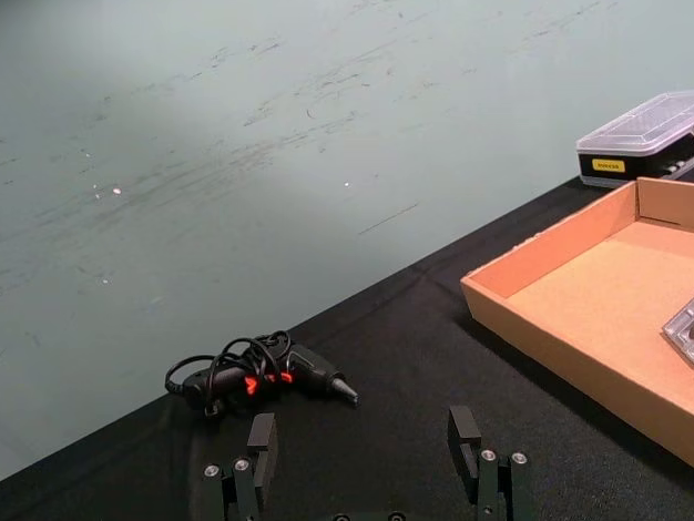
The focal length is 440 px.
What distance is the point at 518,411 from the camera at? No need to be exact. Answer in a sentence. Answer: The point at 518,411 has a depth from the camera of 27 centimetres.
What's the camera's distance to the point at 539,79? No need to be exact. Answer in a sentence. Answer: In this image, the depth of the point at 539,79 is roughly 77 centimetres.
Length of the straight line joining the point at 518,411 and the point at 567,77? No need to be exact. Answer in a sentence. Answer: Taking depth into account, the point at 518,411 and the point at 567,77 are 73 centimetres apart.
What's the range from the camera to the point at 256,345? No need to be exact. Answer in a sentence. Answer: The camera depth at the point at 256,345 is 37 centimetres.
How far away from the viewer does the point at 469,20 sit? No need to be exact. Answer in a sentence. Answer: The distance between the camera and the point at 469,20 comes out to 70 centimetres.
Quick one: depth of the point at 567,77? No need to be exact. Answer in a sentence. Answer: The point at 567,77 lies at roughly 79 centimetres from the camera.
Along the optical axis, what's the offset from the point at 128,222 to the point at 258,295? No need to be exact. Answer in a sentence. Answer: The front-to-back separation from the point at 128,222 back to the point at 258,295 is 10 centimetres.
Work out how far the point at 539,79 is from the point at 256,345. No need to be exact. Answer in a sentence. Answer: The real-world distance between the point at 539,79 and the point at 256,345 is approximately 70 centimetres.
